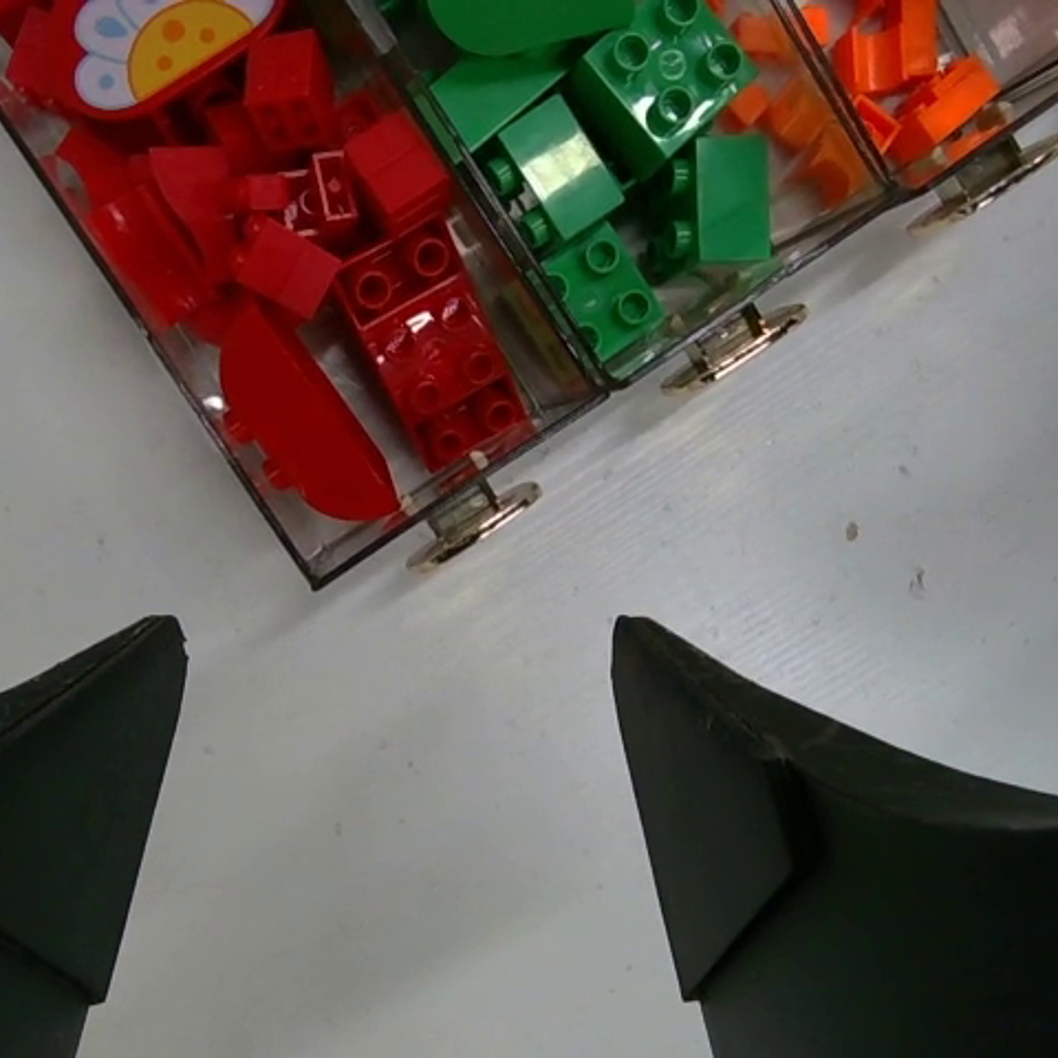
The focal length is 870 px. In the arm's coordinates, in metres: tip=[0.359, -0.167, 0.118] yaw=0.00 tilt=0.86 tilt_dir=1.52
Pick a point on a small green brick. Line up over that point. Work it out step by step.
Small green brick: pixel (543, 155)
Where the gripper would land: (386, 583)
Offset right in the image ≈ 0.040 m
Offset up in the image ≈ 0.109 m
Image right, in the arm's axes = (cos(yaw), sin(yaw)) = (cos(0.00), sin(0.00)) = (1.000, 0.000)
Image up, in the arm's axes = (-sin(yaw), cos(yaw)) = (0.000, 1.000)
Move = offset right · image right + offset up · image up = 0.040 · (1.000, 0.000) + 0.109 · (0.000, 1.000) = (0.040, 0.109) m
Target = tip + move = (0.359, -0.167) + (0.040, 0.109) = (0.399, -0.058) m
Distance to move = √(0.040² + 0.109²) = 0.116 m
Lined up to begin with (within 0.02 m)? 0.116 ≥ 0.02, so no
